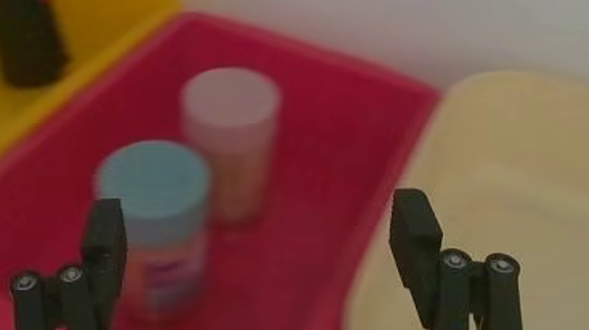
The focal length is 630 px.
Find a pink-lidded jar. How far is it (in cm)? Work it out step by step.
Position in the image: (231, 104)
Edge pixels: (231, 68), (231, 223)
Apparent span = 223 - 68 = 155 px
True span ~ 8.8 cm
Distance = focal length * true span / apparent span = 630 * 8.8 / 155 = 35.8 cm
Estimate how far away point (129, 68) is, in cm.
37.6
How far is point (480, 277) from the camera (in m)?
0.15
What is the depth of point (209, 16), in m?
0.42
